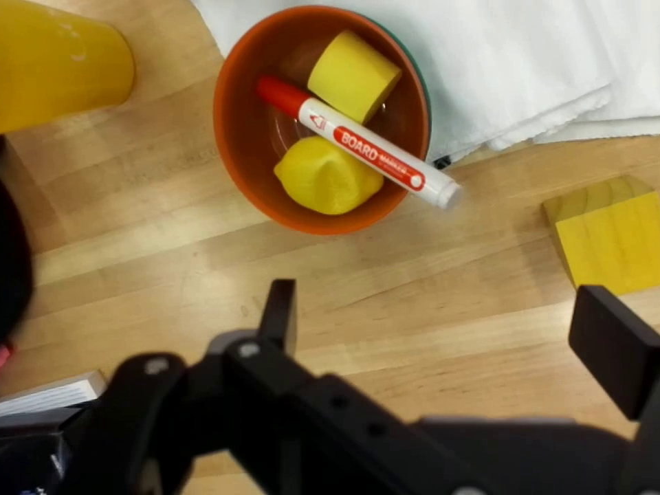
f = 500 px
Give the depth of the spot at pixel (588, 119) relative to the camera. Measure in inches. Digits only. 11.2
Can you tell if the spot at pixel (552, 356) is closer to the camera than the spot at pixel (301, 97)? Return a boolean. false
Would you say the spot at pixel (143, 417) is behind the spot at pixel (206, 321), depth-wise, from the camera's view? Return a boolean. false
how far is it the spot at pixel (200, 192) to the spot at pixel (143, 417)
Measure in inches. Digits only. 11.6
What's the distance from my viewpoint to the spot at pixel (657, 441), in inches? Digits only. 3.1
